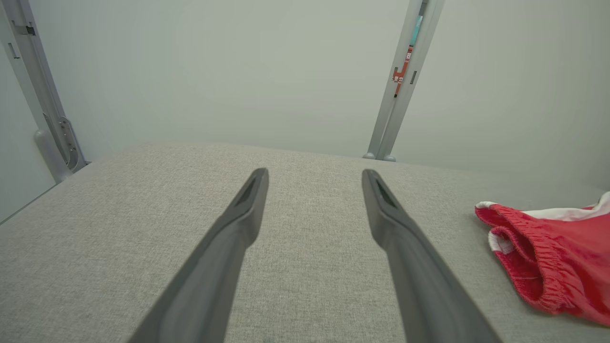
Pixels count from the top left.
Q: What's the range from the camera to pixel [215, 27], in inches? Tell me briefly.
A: The distance between the lens and pixel [215, 27] is 22.8 in.
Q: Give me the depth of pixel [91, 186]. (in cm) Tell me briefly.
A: Seen from the camera, pixel [91, 186] lies at a depth of 28.5 cm.
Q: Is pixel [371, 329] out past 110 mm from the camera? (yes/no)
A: yes
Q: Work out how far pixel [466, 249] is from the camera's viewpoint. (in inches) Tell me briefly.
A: Pixel [466, 249] has a depth from the camera of 9.9 in.
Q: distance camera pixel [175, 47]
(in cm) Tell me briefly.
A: The camera sees pixel [175, 47] at a depth of 60.2 cm.
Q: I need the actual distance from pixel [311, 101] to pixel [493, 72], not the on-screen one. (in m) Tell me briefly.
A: A string stretched from pixel [311, 101] to pixel [493, 72] would measure 0.502 m.
